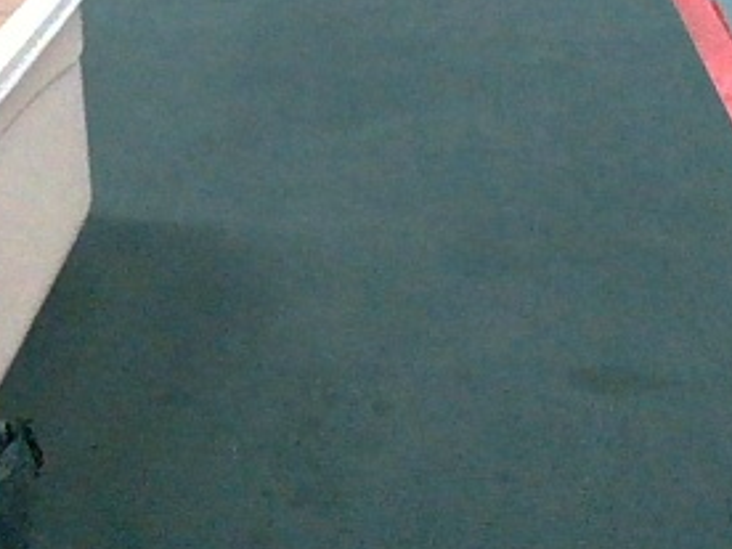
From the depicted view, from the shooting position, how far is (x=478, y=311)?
48.2 centimetres

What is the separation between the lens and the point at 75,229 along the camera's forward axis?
0.492 m

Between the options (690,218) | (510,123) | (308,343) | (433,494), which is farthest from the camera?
(510,123)

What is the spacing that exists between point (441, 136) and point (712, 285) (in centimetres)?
19.4

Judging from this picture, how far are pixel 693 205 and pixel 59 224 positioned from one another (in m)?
0.323

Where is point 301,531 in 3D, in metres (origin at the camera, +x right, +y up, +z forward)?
(-0.023, -0.090, 0.377)

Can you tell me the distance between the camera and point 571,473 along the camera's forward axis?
1.312ft

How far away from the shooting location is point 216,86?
26.93 inches

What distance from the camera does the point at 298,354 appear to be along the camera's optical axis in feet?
1.494

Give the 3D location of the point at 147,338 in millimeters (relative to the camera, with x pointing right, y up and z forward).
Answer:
(-95, -27, 463)

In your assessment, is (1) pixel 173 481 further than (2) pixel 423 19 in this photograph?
No

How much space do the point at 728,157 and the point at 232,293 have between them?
11.89 inches

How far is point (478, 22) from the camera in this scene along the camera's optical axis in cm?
78.1

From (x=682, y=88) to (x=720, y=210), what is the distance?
0.521 feet

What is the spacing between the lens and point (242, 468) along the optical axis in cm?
40.2

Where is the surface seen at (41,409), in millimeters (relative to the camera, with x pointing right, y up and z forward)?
(-129, -54, 425)

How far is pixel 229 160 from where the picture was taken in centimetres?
59.9

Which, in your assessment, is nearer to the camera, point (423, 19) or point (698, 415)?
point (698, 415)

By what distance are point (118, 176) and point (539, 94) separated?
0.274m

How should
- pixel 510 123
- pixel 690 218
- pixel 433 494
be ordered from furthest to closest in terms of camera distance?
pixel 510 123
pixel 690 218
pixel 433 494

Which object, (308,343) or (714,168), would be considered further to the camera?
(714,168)

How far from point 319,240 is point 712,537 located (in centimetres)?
23.9

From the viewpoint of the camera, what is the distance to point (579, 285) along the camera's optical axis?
0.499 metres
